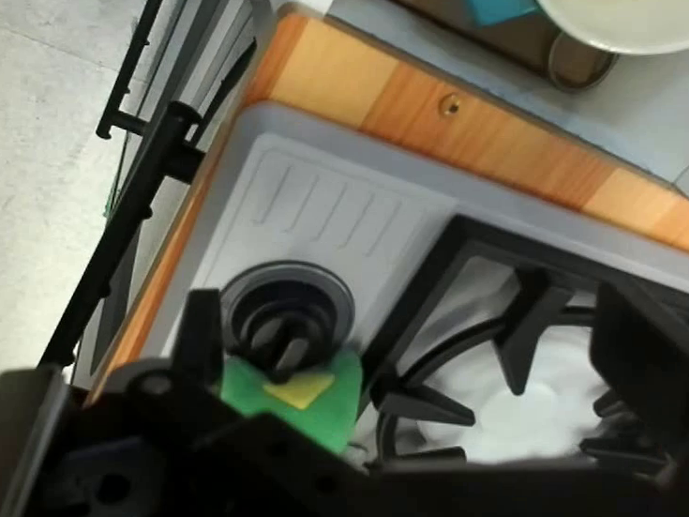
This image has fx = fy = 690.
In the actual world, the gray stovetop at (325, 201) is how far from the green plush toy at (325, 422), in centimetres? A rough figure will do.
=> 7 centimetres
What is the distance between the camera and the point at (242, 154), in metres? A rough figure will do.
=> 0.20 metres
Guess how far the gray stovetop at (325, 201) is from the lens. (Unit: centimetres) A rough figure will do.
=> 21 centimetres
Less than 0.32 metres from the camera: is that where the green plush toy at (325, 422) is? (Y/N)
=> Y
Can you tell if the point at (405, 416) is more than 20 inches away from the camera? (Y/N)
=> N
